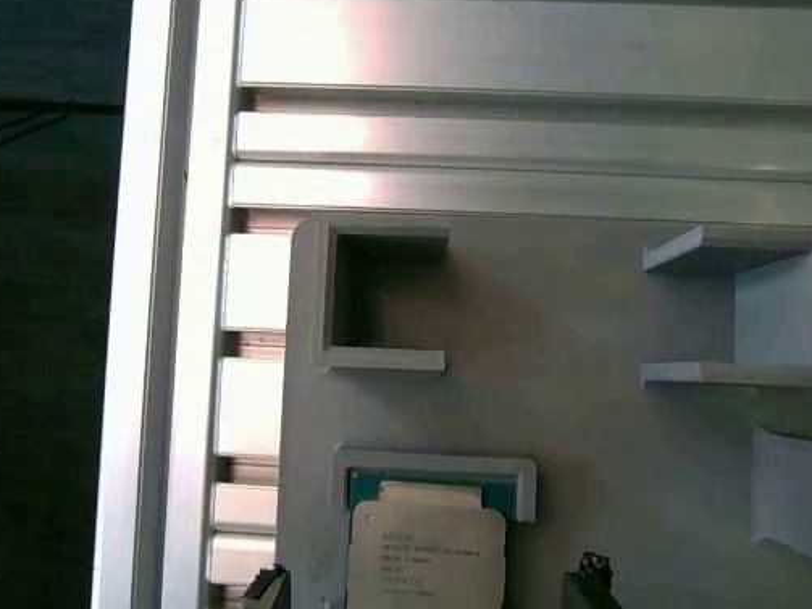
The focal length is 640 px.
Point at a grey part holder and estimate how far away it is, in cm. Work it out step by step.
Position in the image: (785, 277)
Opposite edges: (739, 384), (742, 229)
Apparent size = sqrt((742 - 739)**2 + (384 - 229)**2) = 155 px
Actual size ~ 3.8 cm
Distance = focal length * actual size / apparent size = 640 * 3.8 / 155 = 15.7 cm
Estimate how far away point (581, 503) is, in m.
0.190
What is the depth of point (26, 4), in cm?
111.3
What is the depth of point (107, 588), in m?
0.202
